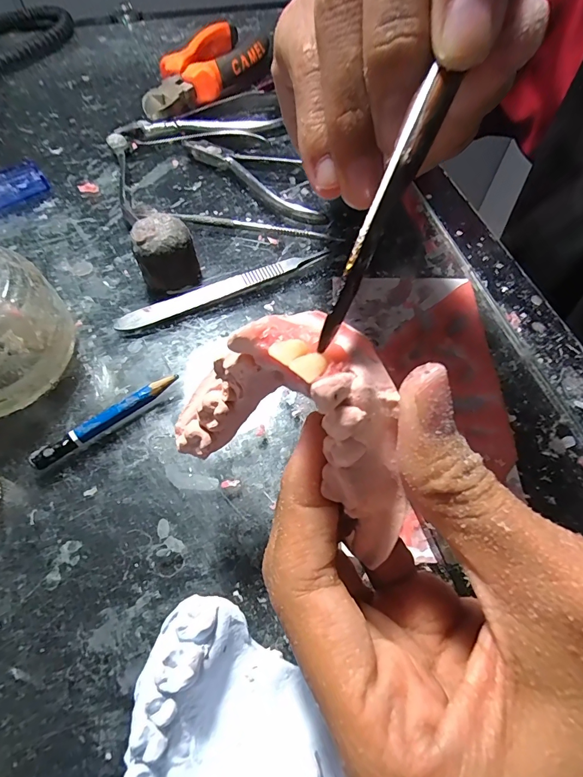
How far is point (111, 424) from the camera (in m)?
0.166
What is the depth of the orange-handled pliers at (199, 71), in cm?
31.2
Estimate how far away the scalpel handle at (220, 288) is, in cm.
21.0
